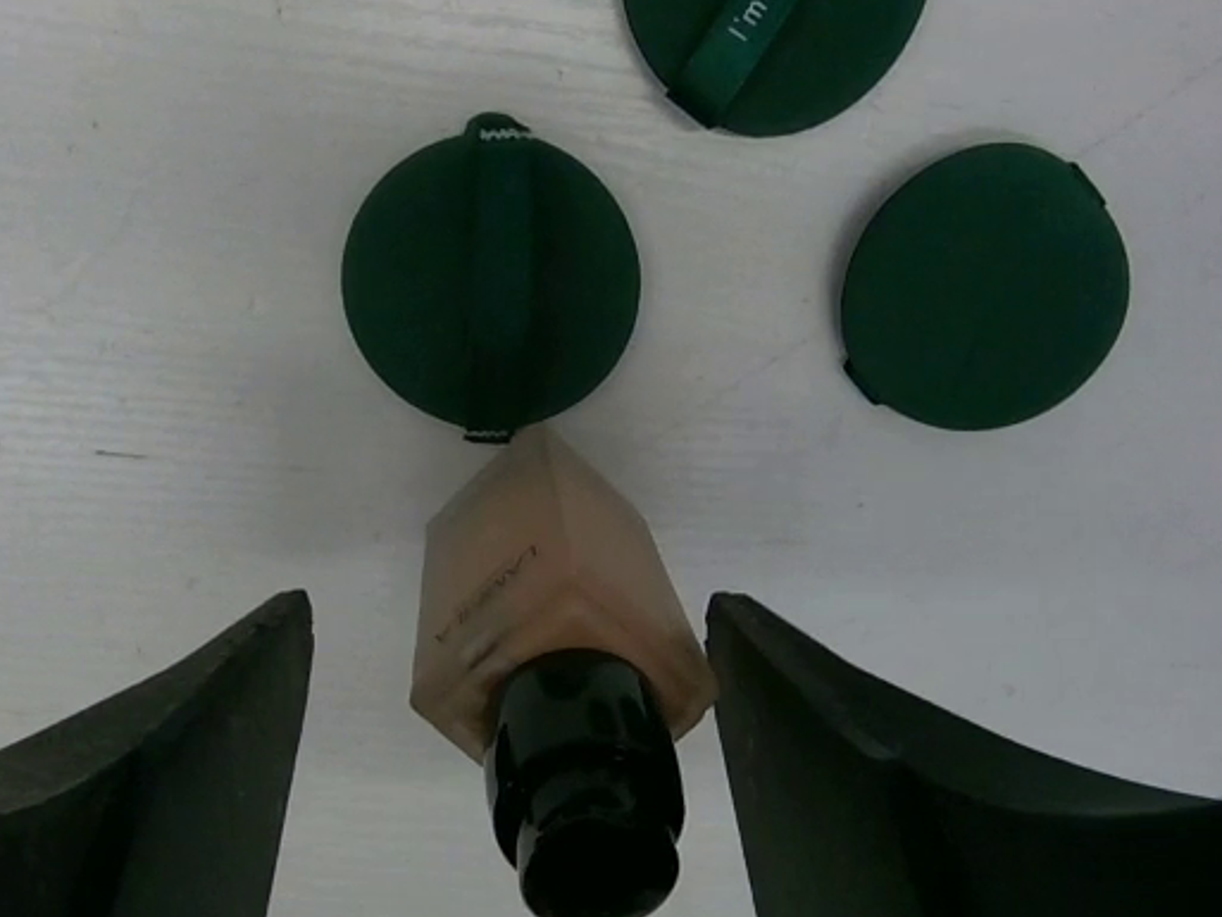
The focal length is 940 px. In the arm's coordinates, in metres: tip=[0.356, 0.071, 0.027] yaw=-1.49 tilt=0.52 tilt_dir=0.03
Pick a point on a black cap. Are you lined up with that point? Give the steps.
Black cap: at (582, 784)
Where the gripper would land: (504, 615)
Gap right in the image ≈ 0.007 m
Gap up in the image ≈ 0.004 m
Image right, in the arm's axes = (cos(yaw), sin(yaw)) = (cos(-1.49), sin(-1.49)) = (0.081, -0.997)
Image up, in the arm's axes = (-sin(yaw), cos(yaw)) = (0.997, 0.081)
Move = gap right * image right + gap up * image up = 0.007 * (0.081, -0.997) + 0.004 * (0.997, 0.081) = (0.005, -0.007) m
Goal = tip + move = (0.356, 0.071) + (0.005, -0.007) = (0.361, 0.064) m
Length of the move = sqrt(0.005^2 + (-0.007)^2) = 0.009 m
Lined up (within 0.02 m)? 0.009 < 0.02, so yes
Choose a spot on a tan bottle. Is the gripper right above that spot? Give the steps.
Tan bottle: at (530, 570)
Where the gripper would land: (504, 615)
Gap right in the image ≈ 0.003 m
Gap up in the image ≈ 0.014 m
Image right, in the arm's axes = (cos(yaw), sin(yaw)) = (cos(-1.49), sin(-1.49)) = (0.081, -0.997)
Image up, in the arm's axes = (-sin(yaw), cos(yaw)) = (0.997, 0.081)
Move = gap right * image right + gap up * image up = 0.003 * (0.081, -0.997) + 0.014 * (0.997, 0.081) = (0.014, -0.002) m
Goal = tip + move = (0.356, 0.071) + (0.014, -0.002) = (0.370, 0.069) m
Length of the move = sqrt(0.014^2 + (-0.002)^2) = 0.014 m
Lined up (within 0.02 m)? 0.014 < 0.02, so yes
